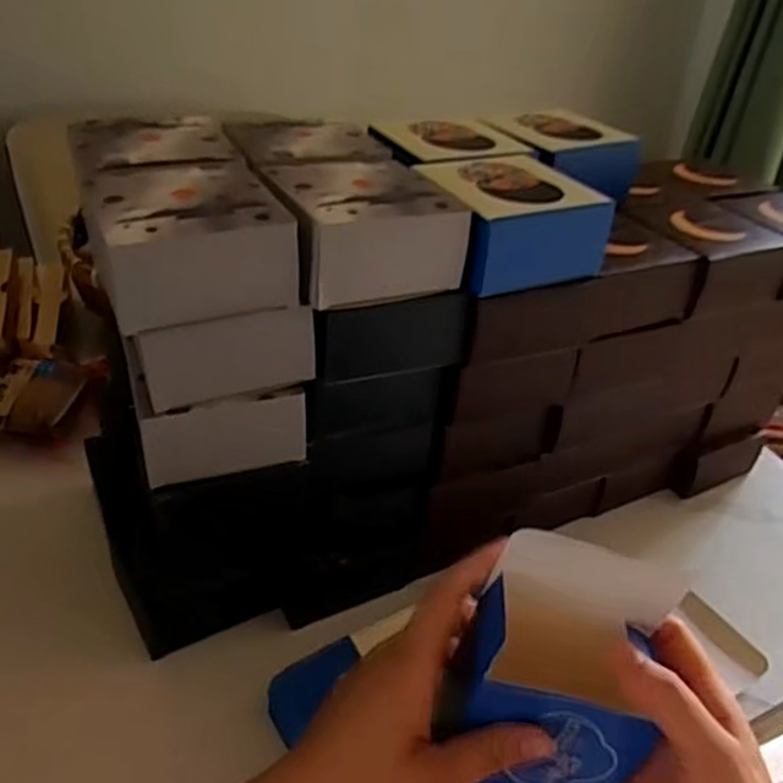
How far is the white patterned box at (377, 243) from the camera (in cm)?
40.6
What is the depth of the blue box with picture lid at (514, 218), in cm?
43.6
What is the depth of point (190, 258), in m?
0.342
